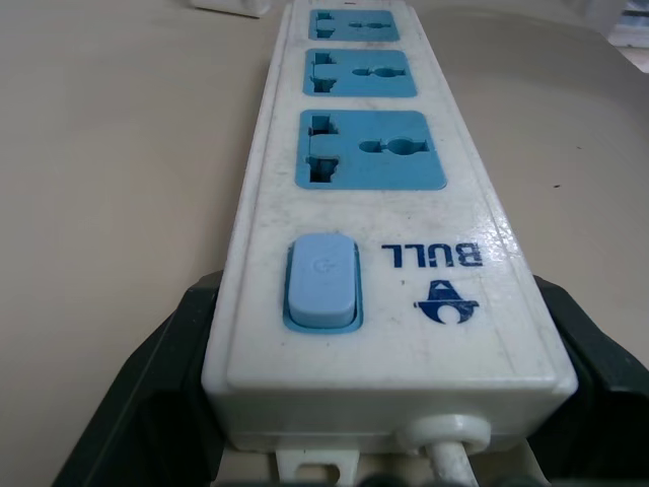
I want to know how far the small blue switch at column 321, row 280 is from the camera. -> ~6.6 centimetres.
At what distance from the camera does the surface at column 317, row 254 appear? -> ~7.0 centimetres.
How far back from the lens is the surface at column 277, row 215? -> ~8.0 centimetres.
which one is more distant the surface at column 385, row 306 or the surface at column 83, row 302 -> The surface at column 83, row 302.
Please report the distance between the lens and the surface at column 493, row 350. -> ~6.1 centimetres.
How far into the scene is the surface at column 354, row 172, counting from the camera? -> ~9.0 centimetres.
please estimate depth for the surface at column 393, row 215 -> ~8.0 centimetres.
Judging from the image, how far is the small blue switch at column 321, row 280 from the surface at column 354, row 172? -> ~3.3 centimetres.
